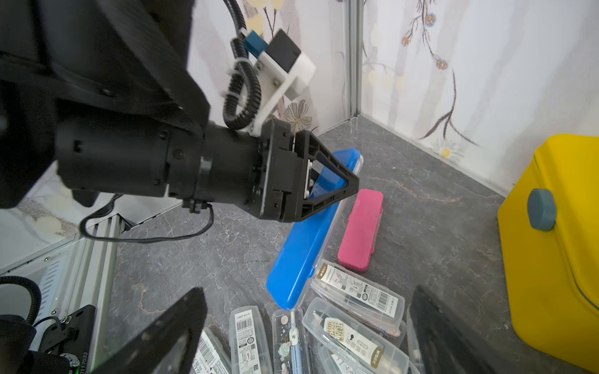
With columns numbered from the right edge, is the column shift that would bring the yellow box at x=550, y=260 to the centre negative or positive?
Answer:
Positive.
Suppose you stand behind the camera facing the same way. Which shoulder, right or left, is the yellow box at x=550, y=260 closer to?
Answer:
Right.
